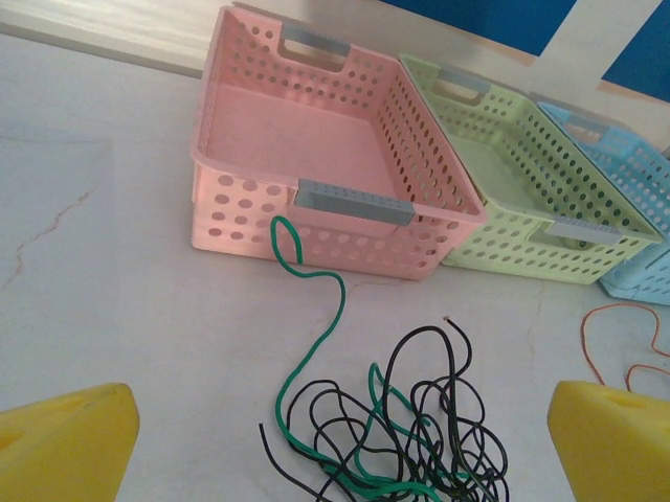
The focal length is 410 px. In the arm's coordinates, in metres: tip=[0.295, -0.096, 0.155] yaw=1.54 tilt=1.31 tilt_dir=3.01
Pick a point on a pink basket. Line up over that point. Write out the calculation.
Pink basket: pixel (325, 140)
Going straight down, the gripper lands: below the image
Gap right in the image ≈ 0.026 m
Gap up in the image ≈ 0.374 m
Image right, in the arm's axes = (cos(yaw), sin(yaw)) = (cos(1.54), sin(1.54)) = (0.031, 1.000)
Image up, in the arm's axes = (-sin(yaw), cos(yaw)) = (-1.000, 0.031)
Move = gap right * image right + gap up * image up = 0.026 * (0.031, 1.000) + 0.374 * (-1.000, 0.031) = (-0.373, 0.038) m
Target = tip + move = (0.295, -0.096) + (-0.373, 0.038) = (-0.078, -0.058) m
Length of the move = sqrt((-0.373)^2 + 0.038^2) = 0.375 m
Lined up before moving (within 0.02 m)? 0.375 >= 0.02, so no
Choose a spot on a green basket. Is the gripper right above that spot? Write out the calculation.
Green basket: pixel (561, 224)
Going straight down, the gripper lands: below the image
Gap right in the image ≈ 0.207 m
Gap up in the image ≈ 0.214 m
Image right, in the arm's axes = (cos(yaw), sin(yaw)) = (cos(1.54), sin(1.54)) = (0.031, 1.000)
Image up, in the arm's axes = (-sin(yaw), cos(yaw)) = (-1.000, 0.031)
Move = gap right * image right + gap up * image up = 0.207 * (0.031, 1.000) + 0.214 * (-1.000, 0.031) = (-0.208, 0.214) m
Target = tip + move = (0.295, -0.096) + (-0.208, 0.214) = (0.087, 0.118) m
Length of the move = sqrt((-0.208)^2 + 0.214^2) = 0.298 m
Lined up (within 0.02 m)? 0.298 >= 0.02, so no
